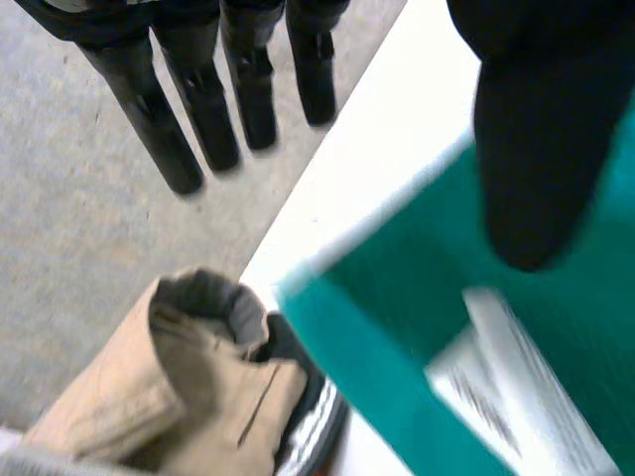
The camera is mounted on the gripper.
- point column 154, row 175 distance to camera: 0.506 meters.
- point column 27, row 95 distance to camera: 0.443 meters.
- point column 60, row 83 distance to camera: 0.453 meters.
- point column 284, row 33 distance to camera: 0.534 meters.
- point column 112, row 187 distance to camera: 0.491 meters.
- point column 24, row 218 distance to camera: 0.462 meters.
